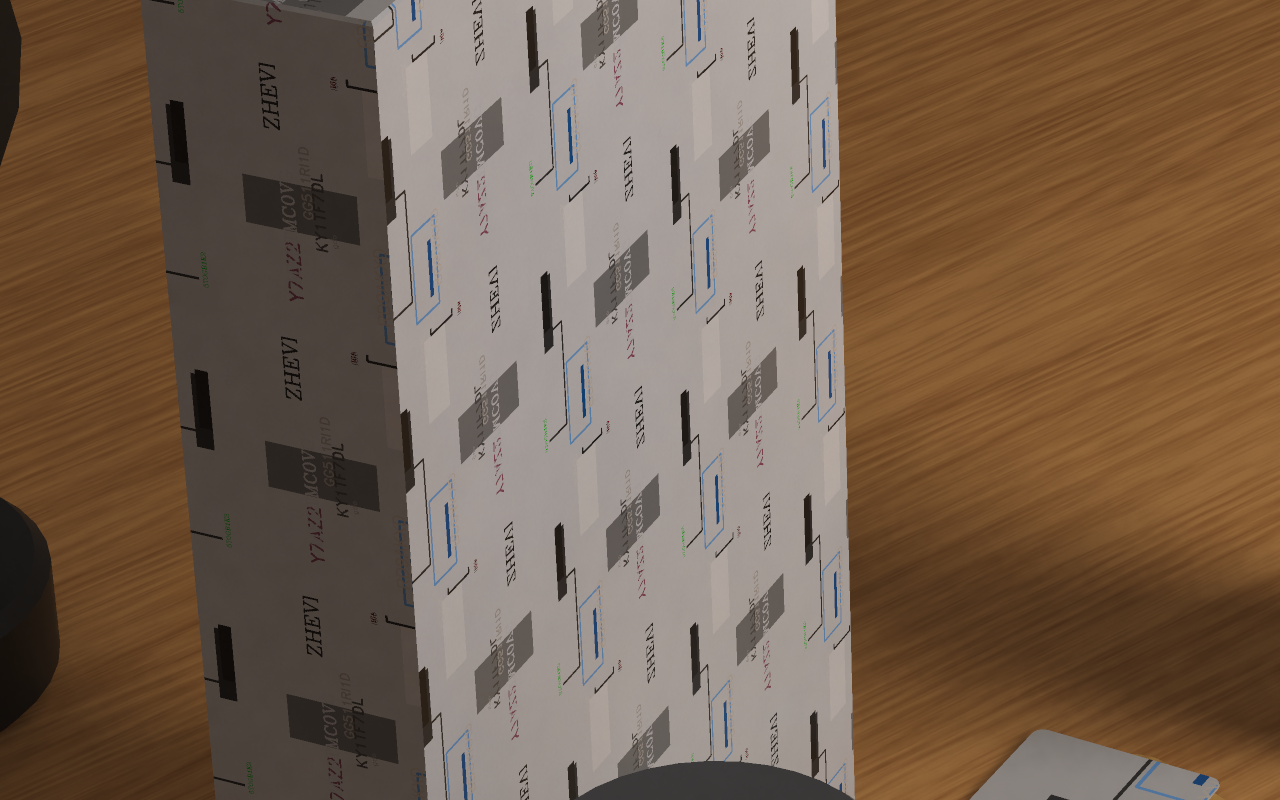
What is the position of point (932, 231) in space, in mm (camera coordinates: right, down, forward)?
(90, -52, 1710)

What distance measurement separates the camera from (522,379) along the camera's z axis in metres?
1.206

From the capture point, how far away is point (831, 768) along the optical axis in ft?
4.652

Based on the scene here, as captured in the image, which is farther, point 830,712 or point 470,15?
point 830,712

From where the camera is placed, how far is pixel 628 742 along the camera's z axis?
1.297 m

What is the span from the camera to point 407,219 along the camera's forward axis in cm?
114.1

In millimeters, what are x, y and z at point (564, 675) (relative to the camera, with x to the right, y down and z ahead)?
(-17, 62, 1257)

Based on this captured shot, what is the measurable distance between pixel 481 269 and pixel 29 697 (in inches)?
14.00

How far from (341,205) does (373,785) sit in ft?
0.470

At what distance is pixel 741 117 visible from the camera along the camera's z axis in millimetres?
1286

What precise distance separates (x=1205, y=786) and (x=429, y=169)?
0.380 metres

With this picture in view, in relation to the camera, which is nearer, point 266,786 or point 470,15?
point 470,15

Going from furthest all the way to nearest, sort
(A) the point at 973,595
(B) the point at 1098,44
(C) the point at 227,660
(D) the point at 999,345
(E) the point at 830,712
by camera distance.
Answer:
(B) the point at 1098,44 > (D) the point at 999,345 > (A) the point at 973,595 > (E) the point at 830,712 > (C) the point at 227,660

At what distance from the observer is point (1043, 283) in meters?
1.679

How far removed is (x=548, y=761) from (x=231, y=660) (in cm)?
8.6

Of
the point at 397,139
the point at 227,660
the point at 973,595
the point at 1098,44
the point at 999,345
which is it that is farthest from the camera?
the point at 1098,44

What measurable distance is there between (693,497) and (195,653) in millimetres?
258

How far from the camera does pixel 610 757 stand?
1.289m

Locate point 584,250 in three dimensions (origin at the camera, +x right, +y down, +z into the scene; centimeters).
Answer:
(-1.2, -3.3, 122.2)

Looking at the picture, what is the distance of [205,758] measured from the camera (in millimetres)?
1474

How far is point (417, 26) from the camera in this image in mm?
1128

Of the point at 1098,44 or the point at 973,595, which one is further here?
the point at 1098,44

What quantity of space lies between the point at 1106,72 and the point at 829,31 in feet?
1.596
